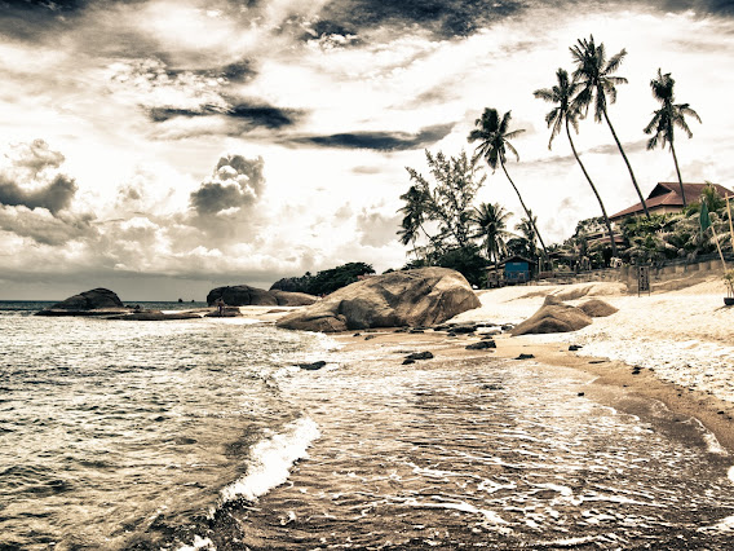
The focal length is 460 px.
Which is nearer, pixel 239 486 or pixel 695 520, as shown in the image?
pixel 695 520

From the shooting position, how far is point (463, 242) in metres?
54.1

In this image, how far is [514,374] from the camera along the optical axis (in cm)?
942

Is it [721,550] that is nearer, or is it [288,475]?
[721,550]

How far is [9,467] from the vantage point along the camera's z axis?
16.6 ft

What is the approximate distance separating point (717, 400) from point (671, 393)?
0.69 m

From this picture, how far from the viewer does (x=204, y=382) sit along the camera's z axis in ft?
33.8

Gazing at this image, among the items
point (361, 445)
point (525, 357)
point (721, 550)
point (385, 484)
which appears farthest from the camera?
point (525, 357)

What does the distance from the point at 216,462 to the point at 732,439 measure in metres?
5.63

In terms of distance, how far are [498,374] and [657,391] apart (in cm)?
298

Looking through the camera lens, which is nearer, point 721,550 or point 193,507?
point 721,550

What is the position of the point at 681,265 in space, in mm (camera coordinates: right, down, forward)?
(18712, -564, 26795)

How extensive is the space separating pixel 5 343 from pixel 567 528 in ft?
85.2

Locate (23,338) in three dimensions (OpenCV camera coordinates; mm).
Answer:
(-17747, 3258, 24529)

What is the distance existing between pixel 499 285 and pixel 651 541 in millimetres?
45317

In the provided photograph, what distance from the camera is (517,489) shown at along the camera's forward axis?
155 inches

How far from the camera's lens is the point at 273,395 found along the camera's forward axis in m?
8.59

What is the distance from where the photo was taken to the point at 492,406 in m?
6.83

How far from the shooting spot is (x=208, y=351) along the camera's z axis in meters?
16.7

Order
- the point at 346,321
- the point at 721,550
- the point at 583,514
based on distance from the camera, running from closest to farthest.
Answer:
the point at 721,550 → the point at 583,514 → the point at 346,321

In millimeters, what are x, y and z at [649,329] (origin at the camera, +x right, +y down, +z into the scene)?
(7966, 1517, 12741)

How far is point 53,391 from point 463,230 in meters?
48.7

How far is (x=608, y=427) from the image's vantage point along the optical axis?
5.60 meters
